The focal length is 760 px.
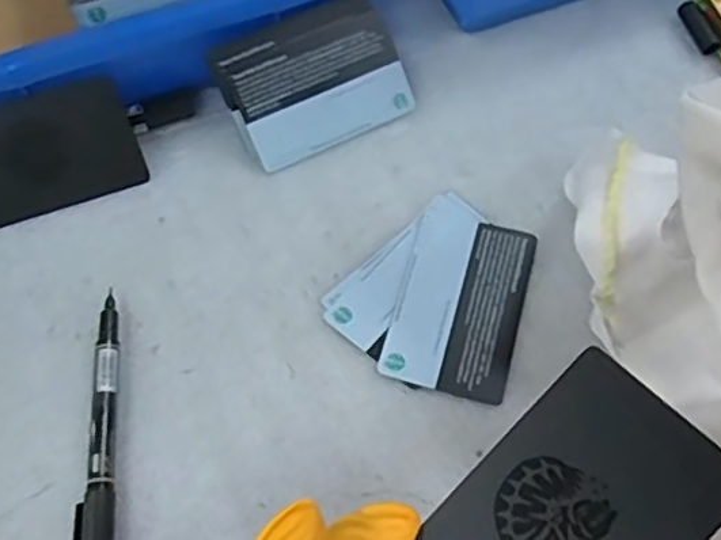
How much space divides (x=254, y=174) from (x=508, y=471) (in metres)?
0.21

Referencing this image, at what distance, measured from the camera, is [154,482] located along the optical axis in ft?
0.99

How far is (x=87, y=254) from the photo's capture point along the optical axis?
352mm

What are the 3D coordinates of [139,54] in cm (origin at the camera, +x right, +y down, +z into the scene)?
(-10.1, -9.8, 34.3)

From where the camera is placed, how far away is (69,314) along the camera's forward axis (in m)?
0.34

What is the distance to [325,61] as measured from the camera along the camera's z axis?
0.37 meters

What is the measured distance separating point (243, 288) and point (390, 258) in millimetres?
68

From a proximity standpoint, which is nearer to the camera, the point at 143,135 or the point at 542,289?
the point at 542,289

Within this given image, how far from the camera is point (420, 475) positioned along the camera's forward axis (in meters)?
0.30

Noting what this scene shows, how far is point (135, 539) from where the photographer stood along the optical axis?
291 mm

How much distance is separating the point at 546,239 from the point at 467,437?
10.1cm

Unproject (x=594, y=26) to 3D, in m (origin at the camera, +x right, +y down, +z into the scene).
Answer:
(0.127, -0.133, 0.416)

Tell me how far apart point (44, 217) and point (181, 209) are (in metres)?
0.07

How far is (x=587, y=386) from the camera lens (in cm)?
21.4

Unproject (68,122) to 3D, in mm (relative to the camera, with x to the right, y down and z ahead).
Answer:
(-135, -68, 346)

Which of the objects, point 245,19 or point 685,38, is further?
point 685,38

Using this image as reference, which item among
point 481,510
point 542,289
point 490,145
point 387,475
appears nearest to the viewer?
point 481,510

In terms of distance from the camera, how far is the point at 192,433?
31.1 cm

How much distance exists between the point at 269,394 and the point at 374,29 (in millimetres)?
187

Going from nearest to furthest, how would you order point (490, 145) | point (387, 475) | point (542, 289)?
point (387, 475)
point (542, 289)
point (490, 145)

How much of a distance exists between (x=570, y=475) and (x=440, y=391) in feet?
0.37

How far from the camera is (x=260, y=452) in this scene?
0.31m
